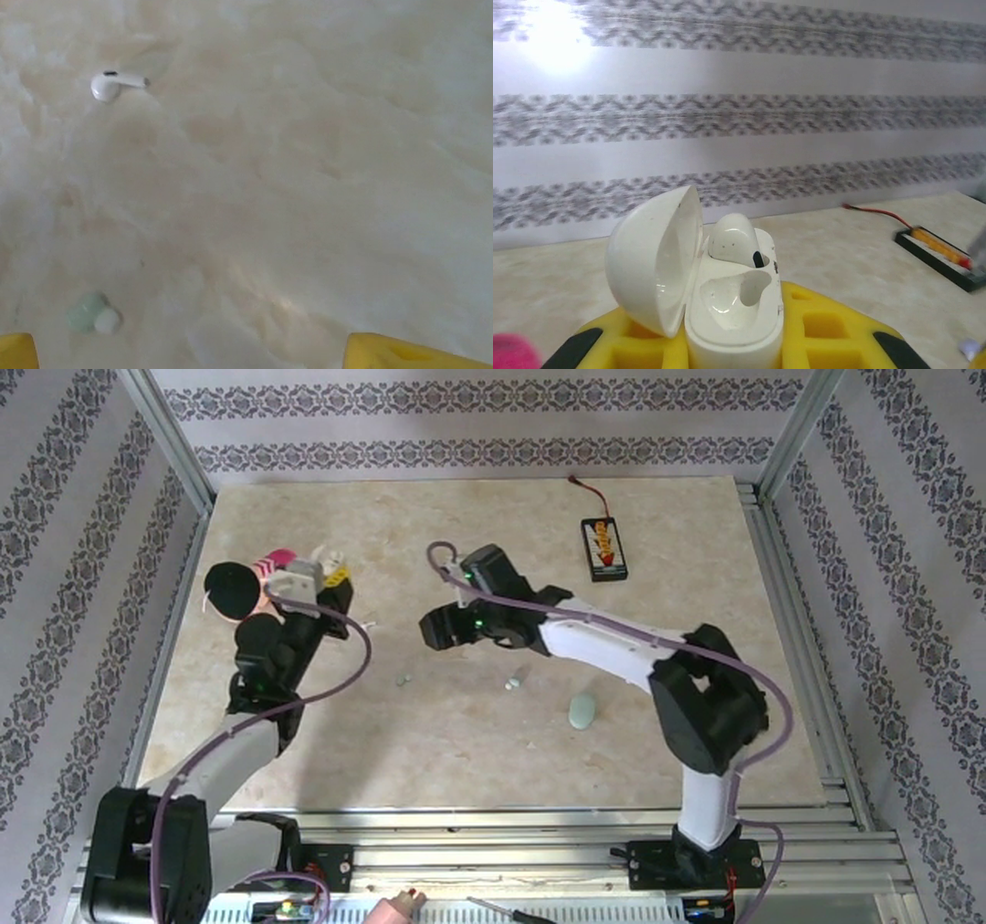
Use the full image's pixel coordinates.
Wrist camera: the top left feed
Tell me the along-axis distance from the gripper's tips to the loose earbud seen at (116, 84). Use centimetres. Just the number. 18.8
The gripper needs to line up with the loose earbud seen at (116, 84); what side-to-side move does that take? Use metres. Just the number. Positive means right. -0.042
